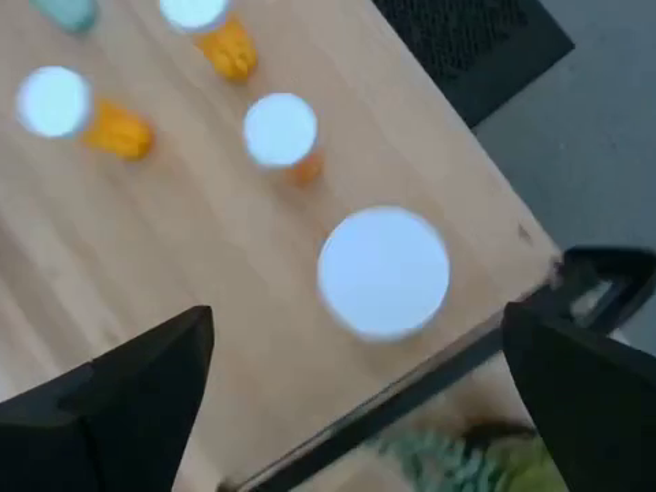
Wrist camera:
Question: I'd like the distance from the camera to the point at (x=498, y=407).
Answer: 36.0 cm

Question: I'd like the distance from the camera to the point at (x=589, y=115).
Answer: 112.6 cm

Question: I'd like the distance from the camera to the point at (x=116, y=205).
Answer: 22.8 cm

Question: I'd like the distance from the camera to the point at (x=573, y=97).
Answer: 112.8 cm

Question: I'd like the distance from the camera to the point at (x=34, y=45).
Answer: 22.9 cm

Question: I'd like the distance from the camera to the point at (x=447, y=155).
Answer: 21.9 cm

